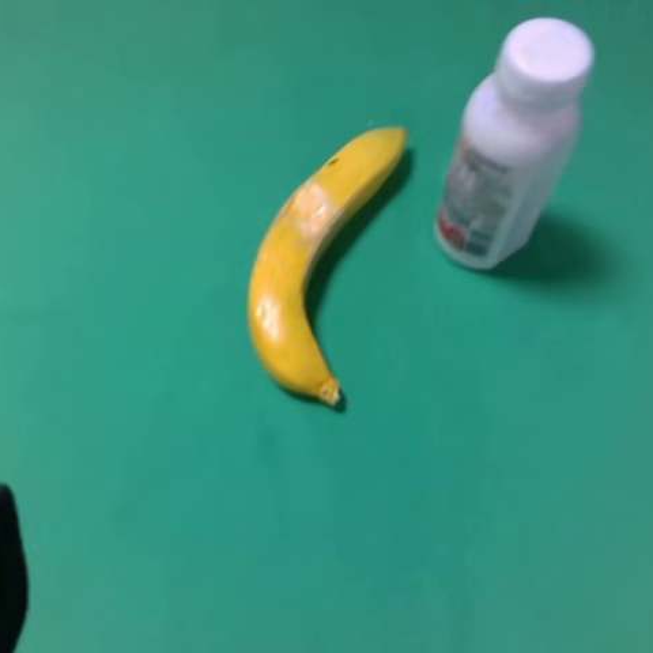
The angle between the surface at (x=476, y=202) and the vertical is 0°.
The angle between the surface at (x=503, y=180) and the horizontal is 87°.
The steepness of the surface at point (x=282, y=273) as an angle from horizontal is 3°.
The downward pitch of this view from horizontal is 63°.
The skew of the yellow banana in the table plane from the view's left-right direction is 76°.
